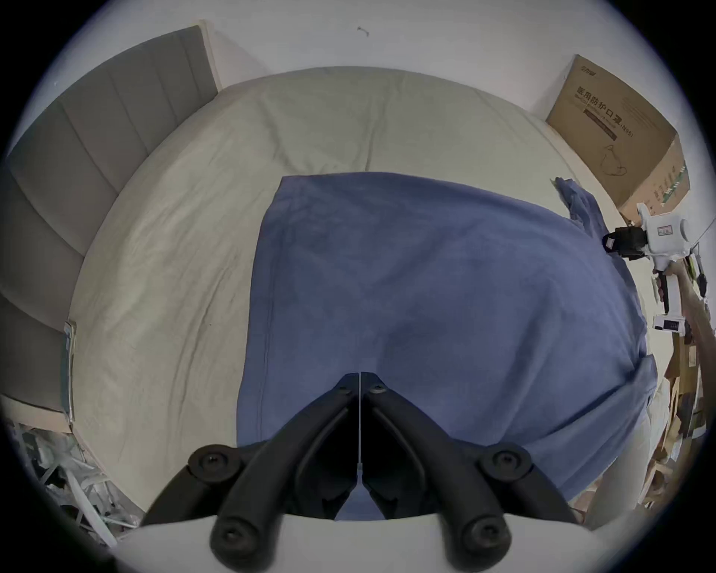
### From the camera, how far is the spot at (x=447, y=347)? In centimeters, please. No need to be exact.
It's 14 cm away.

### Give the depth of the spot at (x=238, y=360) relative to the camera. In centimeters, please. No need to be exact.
13 cm from the camera.

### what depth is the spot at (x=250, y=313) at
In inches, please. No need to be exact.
Somewhere near 6 in.

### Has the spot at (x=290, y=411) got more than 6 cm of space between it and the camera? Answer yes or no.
Yes.

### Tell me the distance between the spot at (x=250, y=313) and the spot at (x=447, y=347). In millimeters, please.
Approximately 144 mm.

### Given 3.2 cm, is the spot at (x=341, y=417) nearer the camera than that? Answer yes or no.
No.

